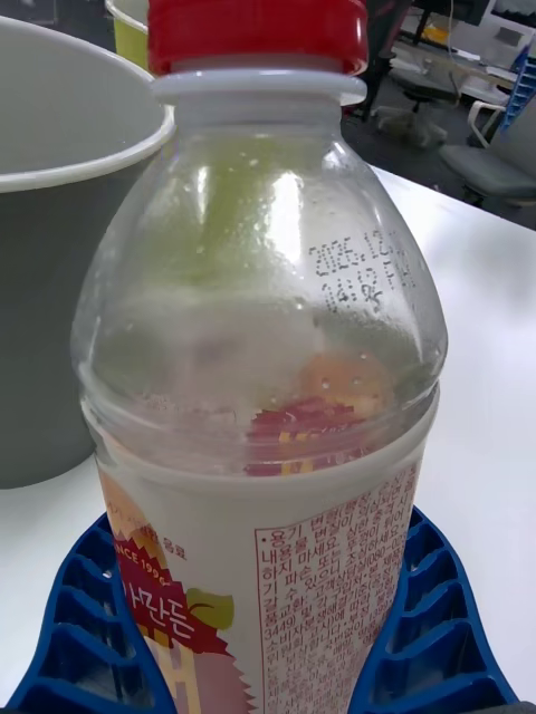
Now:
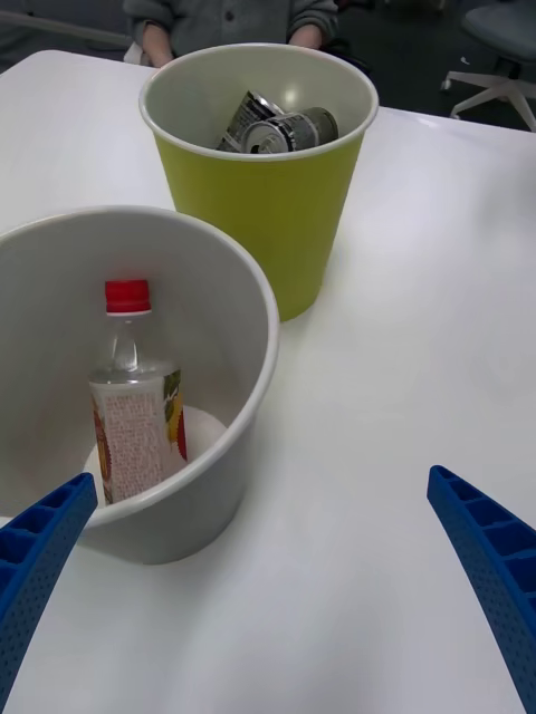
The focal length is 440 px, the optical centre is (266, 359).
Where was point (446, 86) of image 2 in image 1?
hidden
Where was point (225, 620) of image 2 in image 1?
[38, 566]
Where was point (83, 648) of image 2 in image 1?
out of view
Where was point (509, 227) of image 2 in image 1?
[453, 269]
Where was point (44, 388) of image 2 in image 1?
out of view
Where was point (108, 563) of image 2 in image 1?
out of view
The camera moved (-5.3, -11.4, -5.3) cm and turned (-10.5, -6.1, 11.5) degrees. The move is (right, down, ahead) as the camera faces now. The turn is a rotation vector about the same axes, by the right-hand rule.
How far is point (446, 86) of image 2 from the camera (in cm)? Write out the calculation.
Same point in image 1: hidden, so can't triangulate
Estimated depth ≈ 236.5 cm
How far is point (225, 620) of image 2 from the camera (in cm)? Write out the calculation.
Same point in image 1: (38, 566)
Lens distortion: small
Corrected for the turn = (38, 566) rotated by (10.5, 6.1, -11.5) degrees = (140, 500)
Disparity in y = 500 - 620 = -120 px
Pixels from centre = 500 - 359 = 141 px
Depth = (focal length × move down - pixels from centre × move ahead) / disparity = (440 × (-11.4) - 141 × (-5.3)) / (-120) = (-5016 - (-747.3)) / (-120) = -4268.7 / (-120) = 35.6 cm
